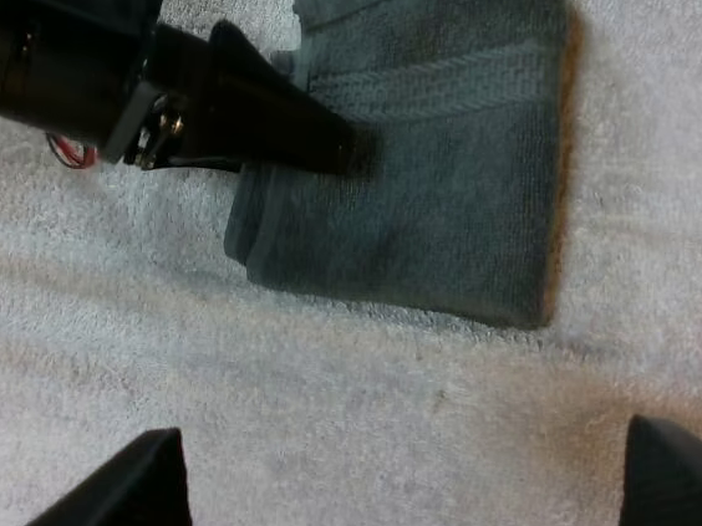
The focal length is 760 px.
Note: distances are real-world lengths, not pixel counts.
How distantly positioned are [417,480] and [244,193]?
165mm

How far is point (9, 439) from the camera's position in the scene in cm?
41.3

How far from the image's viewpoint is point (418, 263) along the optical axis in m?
0.35

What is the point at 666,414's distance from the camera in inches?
12.05

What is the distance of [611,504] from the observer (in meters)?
0.31

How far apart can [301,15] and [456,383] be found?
0.675 feet

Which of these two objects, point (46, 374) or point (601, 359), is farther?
point (46, 374)

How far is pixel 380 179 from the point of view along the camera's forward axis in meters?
0.36

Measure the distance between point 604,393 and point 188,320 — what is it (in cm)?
20.5

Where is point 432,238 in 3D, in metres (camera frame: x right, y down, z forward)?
(0.038, -0.012, 0.350)

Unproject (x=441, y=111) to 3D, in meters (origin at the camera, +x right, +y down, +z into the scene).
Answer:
(0.043, -0.072, 0.360)

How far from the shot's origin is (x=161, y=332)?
0.40m

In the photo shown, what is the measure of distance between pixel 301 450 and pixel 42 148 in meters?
0.24

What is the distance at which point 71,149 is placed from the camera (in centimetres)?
43.6

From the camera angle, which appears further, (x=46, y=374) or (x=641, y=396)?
(x=46, y=374)

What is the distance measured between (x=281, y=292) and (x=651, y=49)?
20.2cm

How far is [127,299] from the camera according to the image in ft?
1.33

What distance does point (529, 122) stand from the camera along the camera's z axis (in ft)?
1.12

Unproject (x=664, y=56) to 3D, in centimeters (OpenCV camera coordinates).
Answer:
(13.5, -8.9, 32.9)

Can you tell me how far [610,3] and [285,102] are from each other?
153 millimetres
